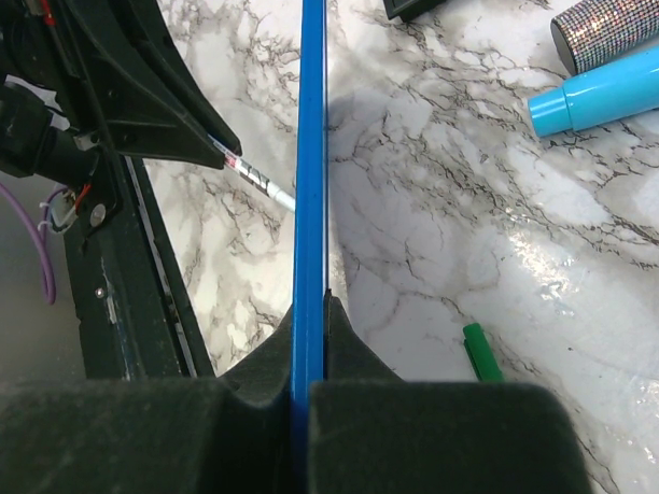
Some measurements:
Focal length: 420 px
(1) Give me the direct distance from pixel (489,27) to the green marker cap @ (482,352).
Solution: 23.9cm
(2) what's the real distance pixel (520,99) to pixel (408,44)
Solution: 11.3cm
(3) please estimate depth for the green marker cap @ (482,352)
Solution: 24.7cm
(4) depth of pixel (280,174)
Solution: 38.5cm
(5) need distance pixel (314,72) to pixel (490,37)
Solution: 26.4cm
